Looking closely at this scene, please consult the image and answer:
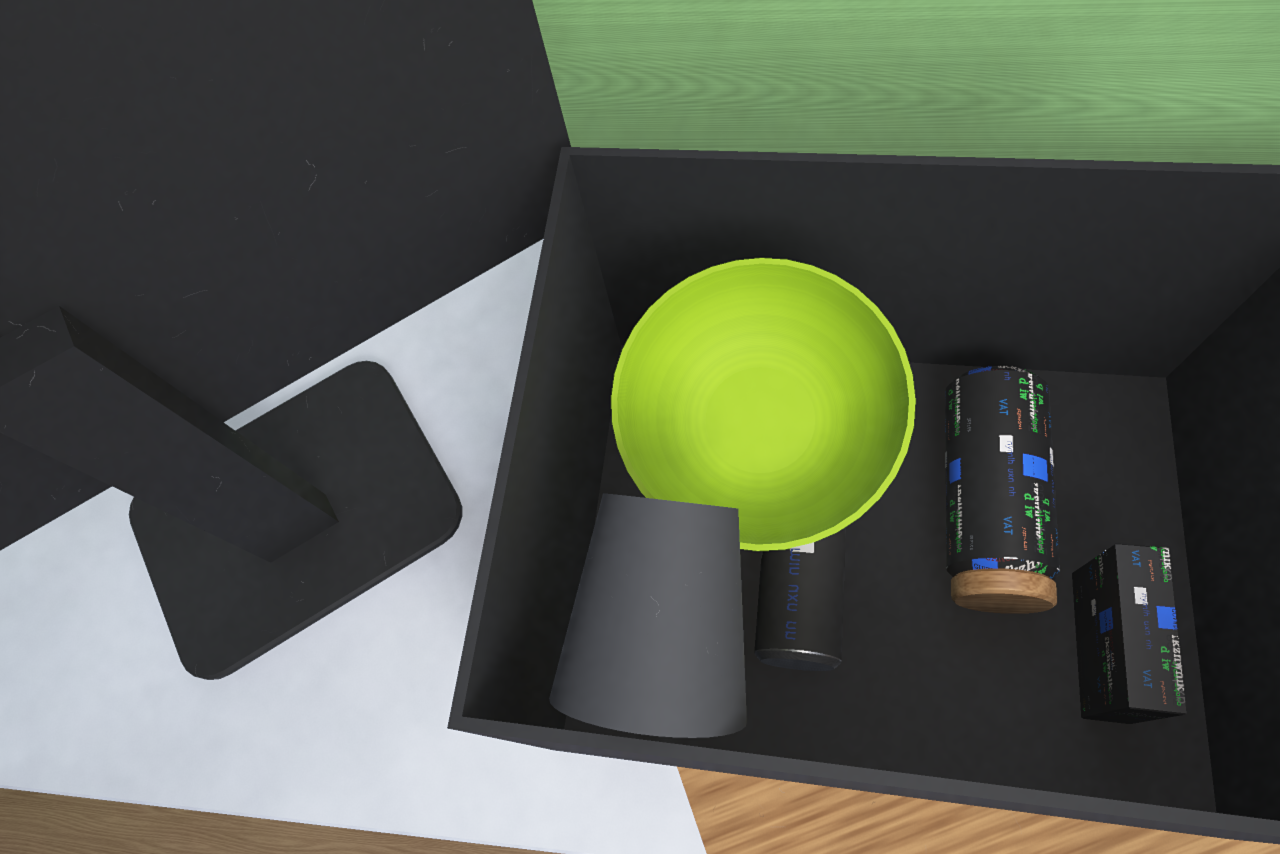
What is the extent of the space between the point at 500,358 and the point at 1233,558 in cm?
50.4

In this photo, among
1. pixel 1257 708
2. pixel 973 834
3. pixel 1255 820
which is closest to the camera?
pixel 1255 820

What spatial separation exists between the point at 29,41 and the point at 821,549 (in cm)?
45.2

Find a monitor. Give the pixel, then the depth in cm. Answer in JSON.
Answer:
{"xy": [247, 271], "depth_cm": 43.1}

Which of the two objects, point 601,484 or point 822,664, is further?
point 601,484

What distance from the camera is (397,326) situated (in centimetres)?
69.5

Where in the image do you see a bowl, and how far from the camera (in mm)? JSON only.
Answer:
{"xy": [765, 400], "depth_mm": 473}

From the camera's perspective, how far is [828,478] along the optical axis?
452 millimetres

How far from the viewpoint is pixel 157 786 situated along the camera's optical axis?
575mm

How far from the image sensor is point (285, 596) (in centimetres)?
60.6

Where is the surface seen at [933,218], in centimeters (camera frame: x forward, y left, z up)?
(47.5, -16.2, 11.5)

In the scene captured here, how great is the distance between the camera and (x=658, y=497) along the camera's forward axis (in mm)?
430

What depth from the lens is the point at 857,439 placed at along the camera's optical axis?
0.451m

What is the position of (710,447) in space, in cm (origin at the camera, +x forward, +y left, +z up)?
(47.2, -3.9, -1.1)

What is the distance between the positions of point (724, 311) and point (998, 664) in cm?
28.9

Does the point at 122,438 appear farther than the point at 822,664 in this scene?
No

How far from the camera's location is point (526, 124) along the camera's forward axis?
0.454m

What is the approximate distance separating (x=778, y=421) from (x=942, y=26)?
0.502 metres

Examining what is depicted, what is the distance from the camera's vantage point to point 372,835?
4.145 feet
